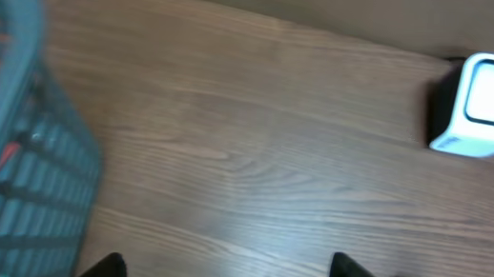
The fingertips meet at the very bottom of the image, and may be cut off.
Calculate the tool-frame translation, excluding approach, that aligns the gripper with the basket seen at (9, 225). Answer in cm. To line the gripper up with the basket seen at (9, 225) in its own frame, it should move 15.6 centimetres to the left and 7.0 centimetres down.
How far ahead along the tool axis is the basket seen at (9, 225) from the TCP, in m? Depth-wise, along the approach, the basket seen at (9, 225) lies in front of the fingers by 0.111 metres.
